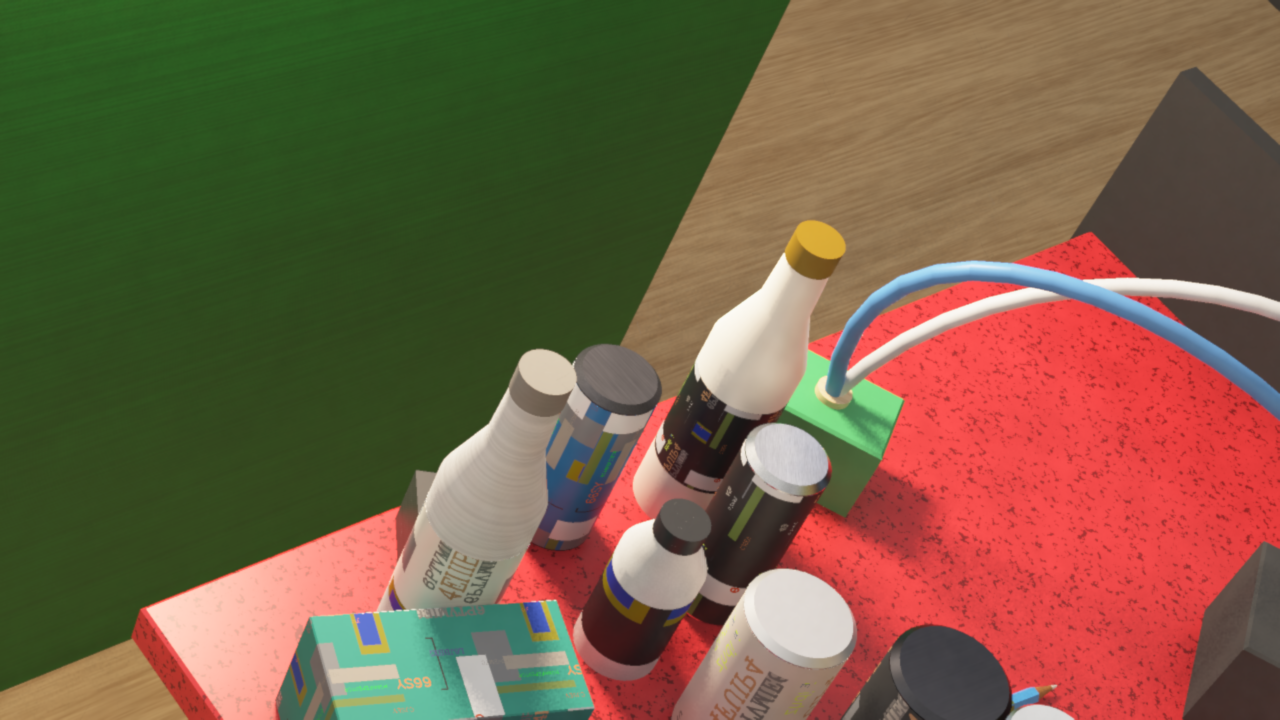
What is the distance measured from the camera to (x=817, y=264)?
1292 mm

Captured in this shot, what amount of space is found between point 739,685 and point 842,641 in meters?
0.061

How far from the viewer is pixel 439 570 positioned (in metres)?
1.224

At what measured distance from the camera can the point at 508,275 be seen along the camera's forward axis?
2.034m

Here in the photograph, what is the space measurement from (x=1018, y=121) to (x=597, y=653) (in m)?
1.943

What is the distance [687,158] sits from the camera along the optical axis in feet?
6.845

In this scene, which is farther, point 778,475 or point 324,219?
point 324,219

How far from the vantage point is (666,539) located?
1.272 m

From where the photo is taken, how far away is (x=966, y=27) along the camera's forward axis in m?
3.246

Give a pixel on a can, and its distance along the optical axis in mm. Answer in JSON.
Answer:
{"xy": [594, 440], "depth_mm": 1315}

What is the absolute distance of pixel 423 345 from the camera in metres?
2.030

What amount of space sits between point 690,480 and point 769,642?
188mm

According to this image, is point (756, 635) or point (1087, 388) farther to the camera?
point (1087, 388)

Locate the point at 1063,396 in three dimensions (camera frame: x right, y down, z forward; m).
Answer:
(0.301, 0.026, 1.651)

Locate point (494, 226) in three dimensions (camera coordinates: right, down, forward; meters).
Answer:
(-0.122, -0.112, 1.954)

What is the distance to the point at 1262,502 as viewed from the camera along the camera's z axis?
164.7 cm

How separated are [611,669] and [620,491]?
0.144 metres

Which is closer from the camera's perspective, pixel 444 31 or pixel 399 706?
pixel 399 706
